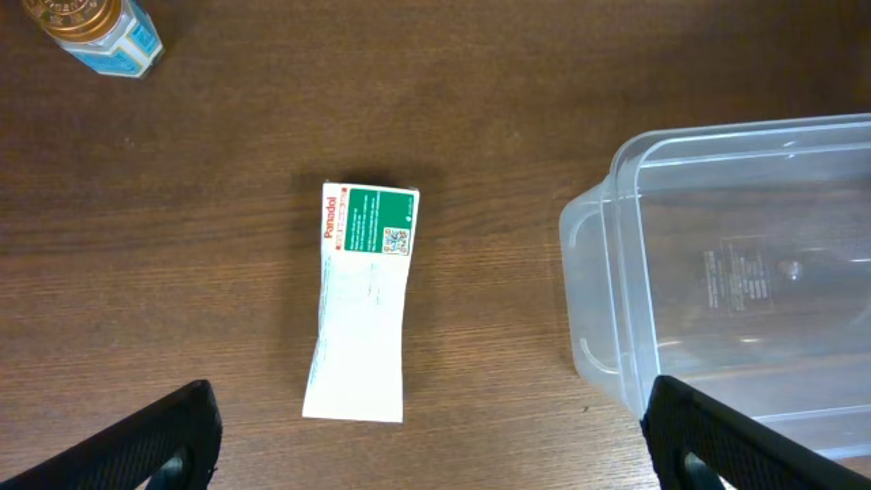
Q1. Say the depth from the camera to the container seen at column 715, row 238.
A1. 276mm

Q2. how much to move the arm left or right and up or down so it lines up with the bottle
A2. 165mm to the left / 72mm up

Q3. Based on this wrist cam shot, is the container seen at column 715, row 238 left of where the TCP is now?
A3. Nope

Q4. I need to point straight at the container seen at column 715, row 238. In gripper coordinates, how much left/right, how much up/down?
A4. 175mm to the right / 45mm down

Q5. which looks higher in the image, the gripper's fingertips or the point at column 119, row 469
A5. The gripper's fingertips

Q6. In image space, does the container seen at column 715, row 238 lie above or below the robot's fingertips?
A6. Above

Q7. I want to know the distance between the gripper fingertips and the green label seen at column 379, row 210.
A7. 150mm

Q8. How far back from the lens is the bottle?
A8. 217mm

